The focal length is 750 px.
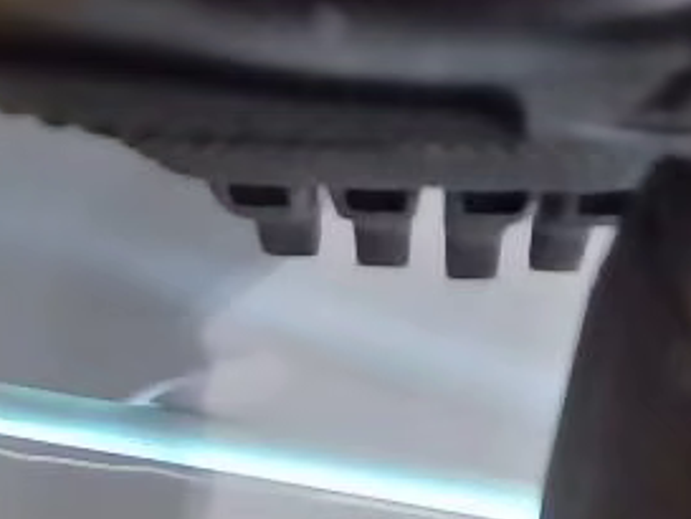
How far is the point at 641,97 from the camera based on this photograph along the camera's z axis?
0.057 m

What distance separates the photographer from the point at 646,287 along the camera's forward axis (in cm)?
5.4

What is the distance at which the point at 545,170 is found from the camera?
3.03 inches

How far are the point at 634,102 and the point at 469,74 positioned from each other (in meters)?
0.013

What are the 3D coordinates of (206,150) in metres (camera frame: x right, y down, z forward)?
(-0.014, -0.011, 0.081)

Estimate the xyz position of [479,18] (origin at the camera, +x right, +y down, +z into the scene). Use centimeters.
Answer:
(1.0, -1.7, 5.3)

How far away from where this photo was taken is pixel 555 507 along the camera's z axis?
0.063 metres

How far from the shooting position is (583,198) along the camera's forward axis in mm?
96

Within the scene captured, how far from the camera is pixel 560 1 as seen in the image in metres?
0.052

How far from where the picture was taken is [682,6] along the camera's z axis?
5.0 cm

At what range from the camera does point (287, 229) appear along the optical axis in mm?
126

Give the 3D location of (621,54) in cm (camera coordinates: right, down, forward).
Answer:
(2.0, -1.5, 5.3)

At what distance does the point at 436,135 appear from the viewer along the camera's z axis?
2.68 inches
